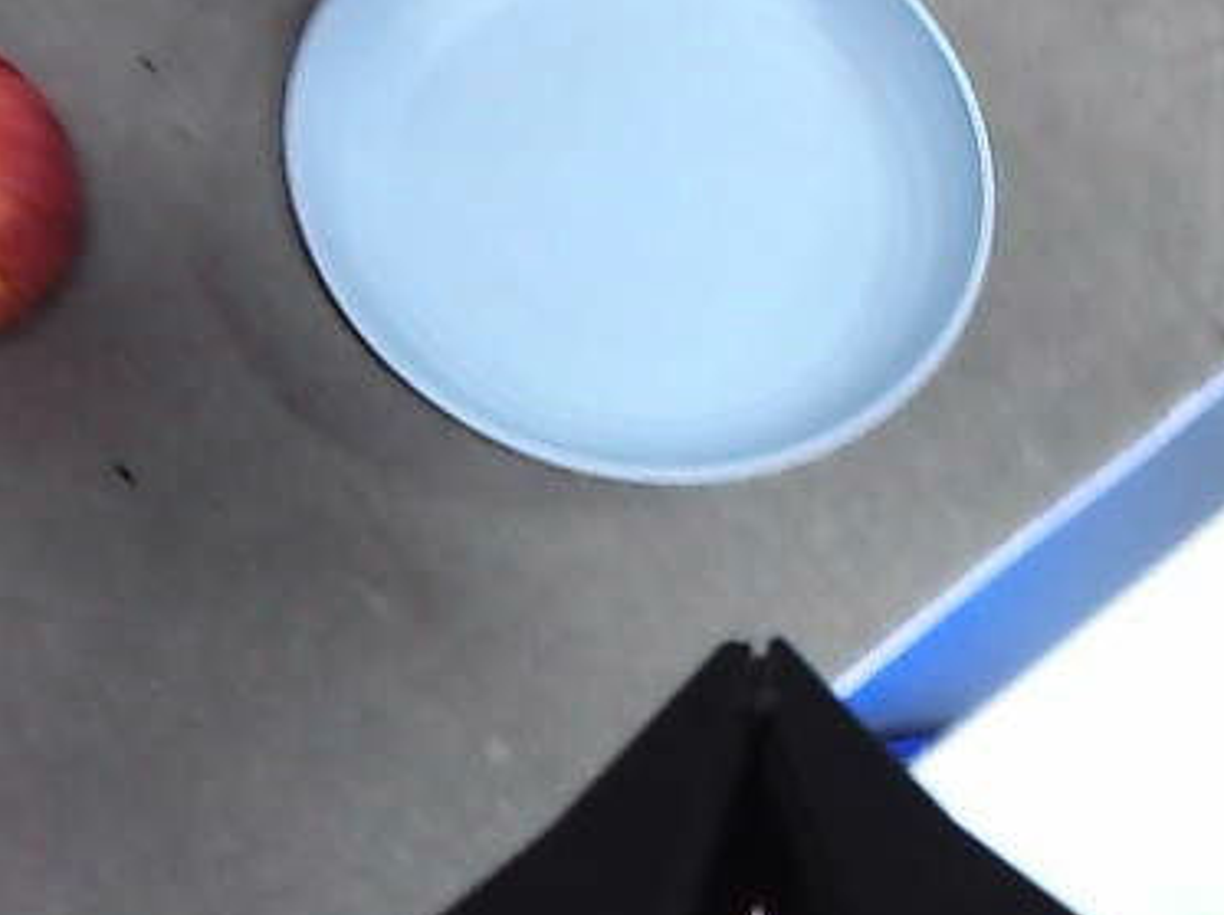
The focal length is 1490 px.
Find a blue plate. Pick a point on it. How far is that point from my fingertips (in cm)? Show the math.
Where the fingertips would meet: at (764, 746), depth ≈ 12.3 cm
Blue plate: at (638, 155), depth ≈ 43.9 cm
Forward = object depth - fingertip depth = 43.9 - 12.3 = 31.6 cm
Right of the fingertips ≈ -3.5 cm
Down from the fingertips ≈ -9.9 cm
Distance = √(forward² + right² + down²) = √(31.6² + (-3.5)² + (-9.9)²) = 33.3 cm
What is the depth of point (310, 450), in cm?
39.3
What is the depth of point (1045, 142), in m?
0.474
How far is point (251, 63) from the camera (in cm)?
43.2
